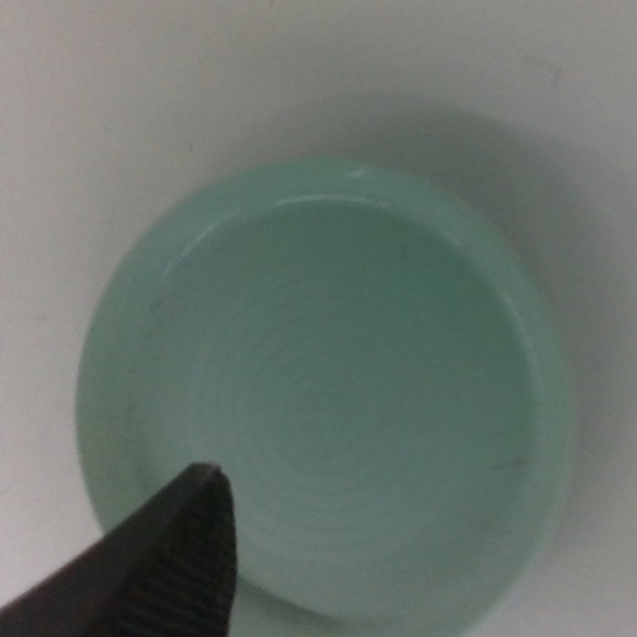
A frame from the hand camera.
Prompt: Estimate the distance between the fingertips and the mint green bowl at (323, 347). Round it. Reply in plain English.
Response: 0.19 meters from the fingertips.

